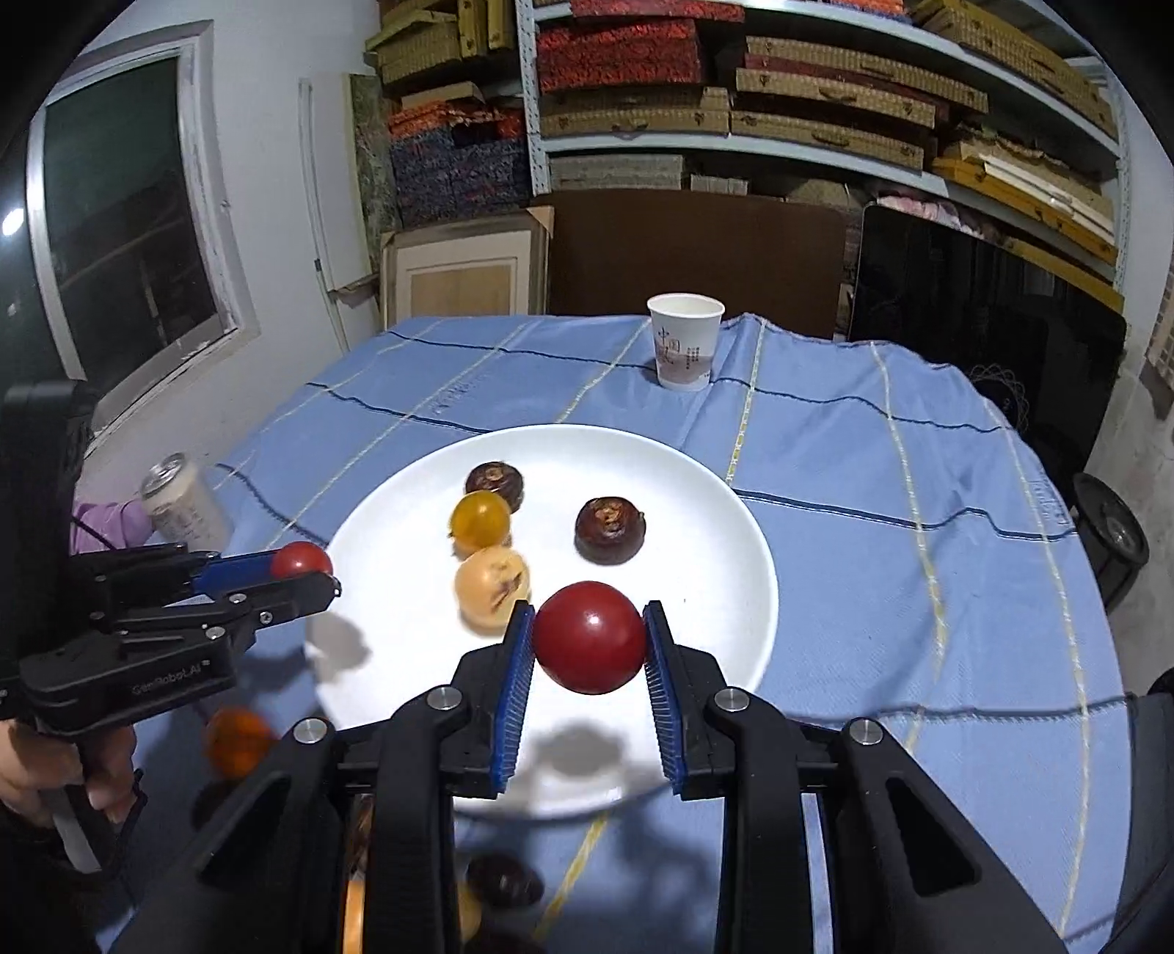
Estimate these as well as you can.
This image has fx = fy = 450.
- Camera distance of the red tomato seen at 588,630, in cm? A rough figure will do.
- 11cm or so.
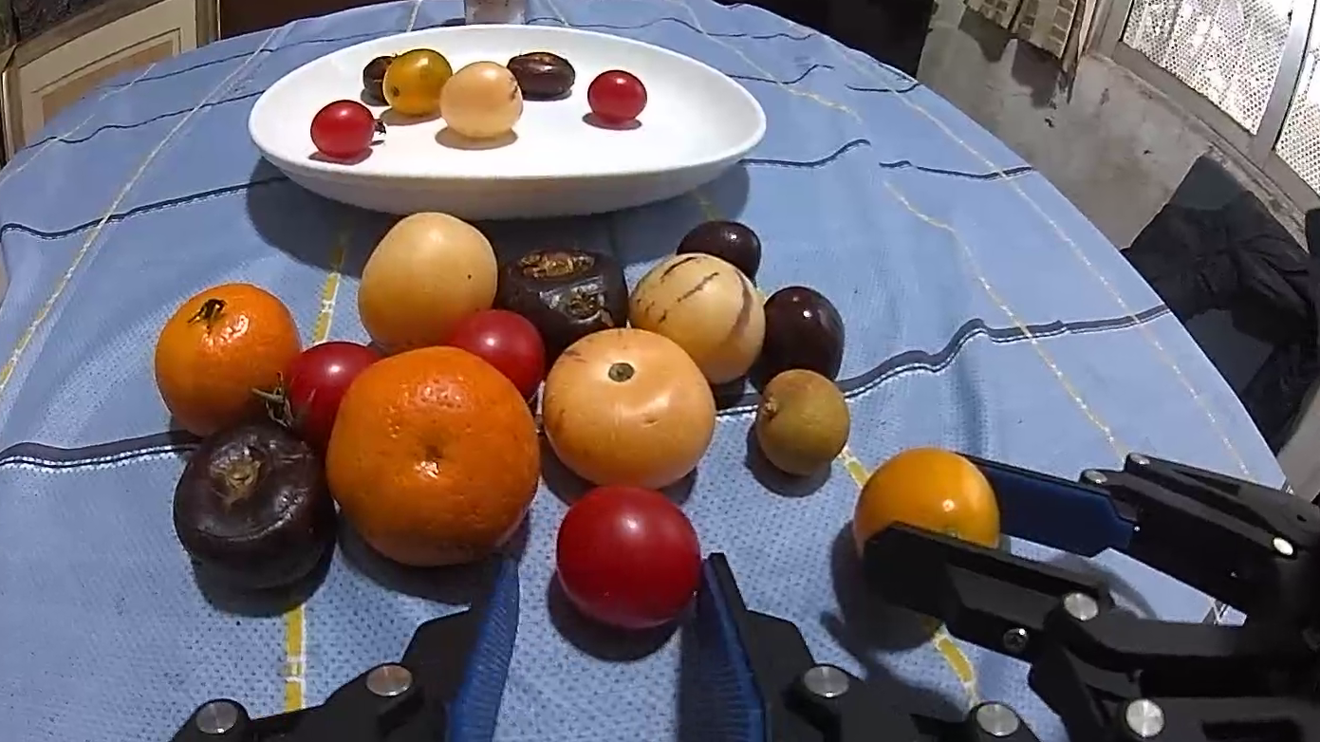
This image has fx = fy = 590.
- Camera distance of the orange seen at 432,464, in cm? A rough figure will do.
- 11cm or so.
